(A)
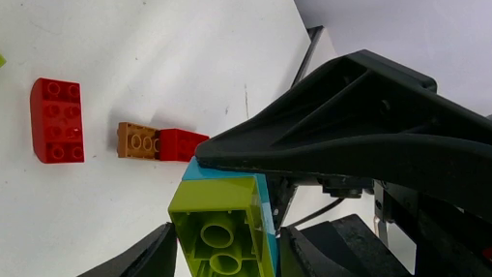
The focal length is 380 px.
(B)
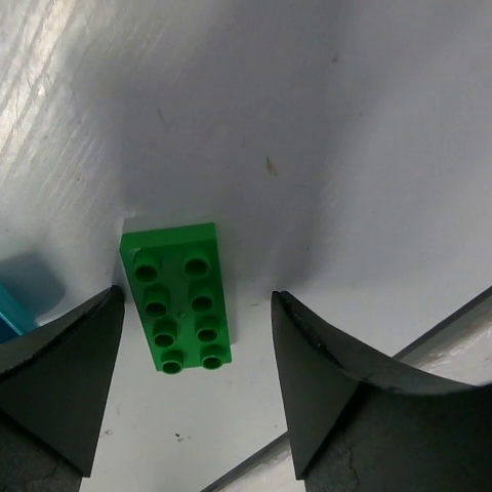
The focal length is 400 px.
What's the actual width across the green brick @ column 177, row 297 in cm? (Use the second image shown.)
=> 3.1 cm
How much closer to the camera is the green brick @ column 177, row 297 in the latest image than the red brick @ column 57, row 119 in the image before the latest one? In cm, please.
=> 14.7 cm
